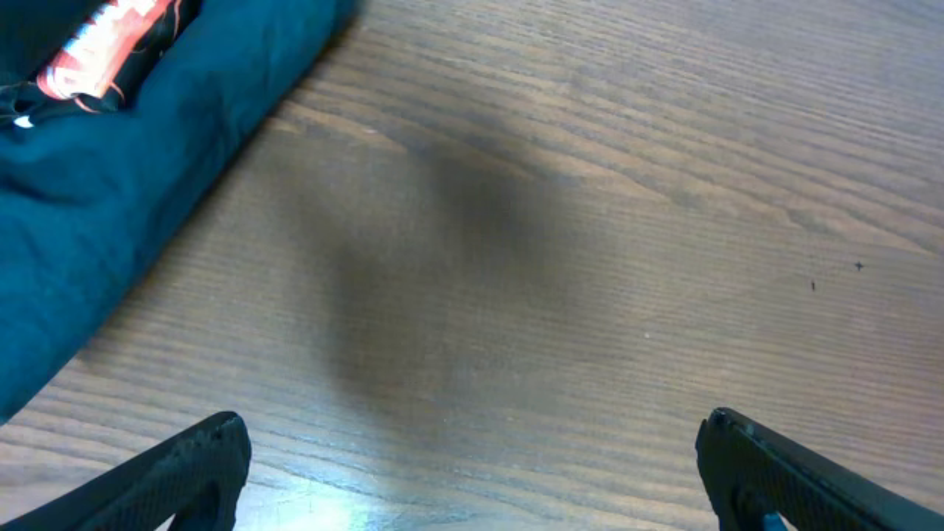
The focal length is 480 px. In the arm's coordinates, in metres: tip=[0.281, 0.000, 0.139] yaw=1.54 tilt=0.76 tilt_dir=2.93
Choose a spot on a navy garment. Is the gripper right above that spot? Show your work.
Navy garment: at (134, 134)
Going straight down, the gripper lands at: (422, 420)
Gap right in the image ≈ -0.120 m
Gap up in the image ≈ 0.106 m
Image right, in the arm's axes = (cos(yaw), sin(yaw)) = (cos(1.54), sin(1.54)) = (0.031, 1.000)
Image up, in the arm's axes = (-sin(yaw), cos(yaw)) = (-1.000, 0.031)
Move = gap right × image right + gap up × image up = -0.120 × (0.031, 1.000) + 0.106 × (-1.000, 0.031) = (-0.110, -0.117) m
New position = tip + move = (0.281, 0.000) + (-0.110, -0.117) = (0.171, -0.117) m
Length of the move = √((-0.110)² + (-0.117)²) = 0.161 m
Lined up (within 0.02 m)? 0.161 ≥ 0.02, so no
